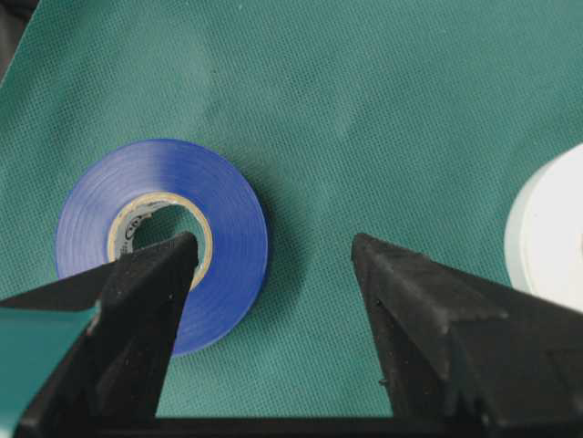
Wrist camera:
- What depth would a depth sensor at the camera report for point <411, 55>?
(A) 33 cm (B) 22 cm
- B
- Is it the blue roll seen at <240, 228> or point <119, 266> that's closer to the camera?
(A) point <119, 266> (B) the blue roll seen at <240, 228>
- A
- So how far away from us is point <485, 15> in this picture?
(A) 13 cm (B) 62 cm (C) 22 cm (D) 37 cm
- C
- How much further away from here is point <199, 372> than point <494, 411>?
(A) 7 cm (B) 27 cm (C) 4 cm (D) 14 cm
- D
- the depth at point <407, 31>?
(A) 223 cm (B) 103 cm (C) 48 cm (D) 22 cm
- D
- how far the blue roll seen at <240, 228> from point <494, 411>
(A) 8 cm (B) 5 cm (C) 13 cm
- C
